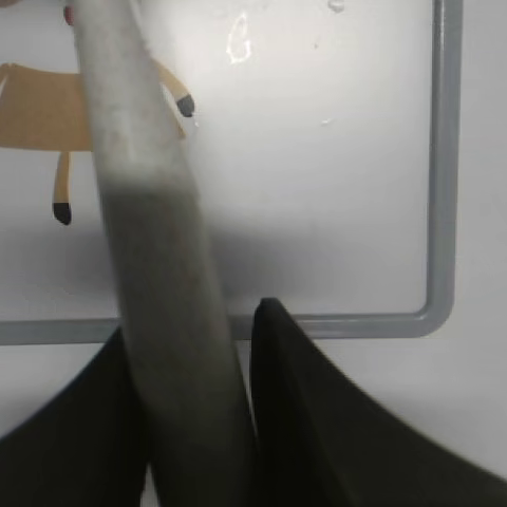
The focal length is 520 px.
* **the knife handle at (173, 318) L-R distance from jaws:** left: 0.6 cm
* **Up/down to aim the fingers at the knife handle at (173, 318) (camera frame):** up
